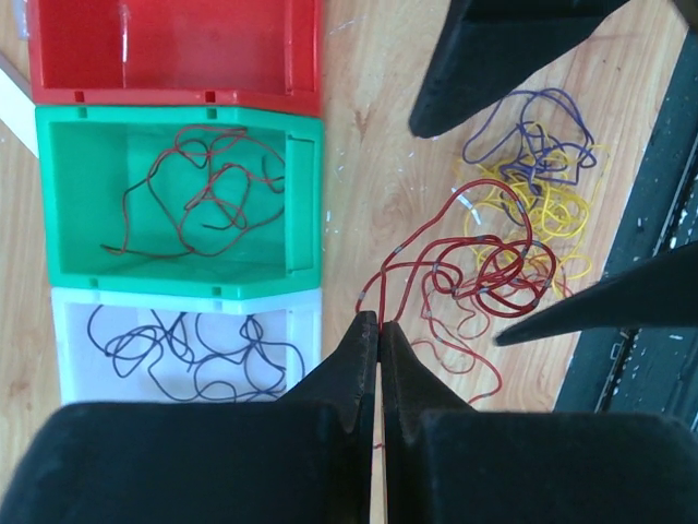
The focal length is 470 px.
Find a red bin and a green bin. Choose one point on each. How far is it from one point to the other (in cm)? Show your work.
Red bin: pixel (172, 95), depth: about 28.8 cm
Green bin: pixel (47, 197), depth: about 31.1 cm
Gap in the image plane: about 11.1 cm
Depth gap = 31.1 - 28.8 = 2.3 cm
Straight-line distance = sqrt(gap in the image plane^2 + depth gap^2) = sqrt(11.1^2 + 2.3^2) = 11.3 cm
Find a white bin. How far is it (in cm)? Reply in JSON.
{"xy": [69, 360], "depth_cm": 33.3}
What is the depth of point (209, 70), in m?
0.359
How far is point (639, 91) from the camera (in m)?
0.325
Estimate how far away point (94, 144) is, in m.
0.341
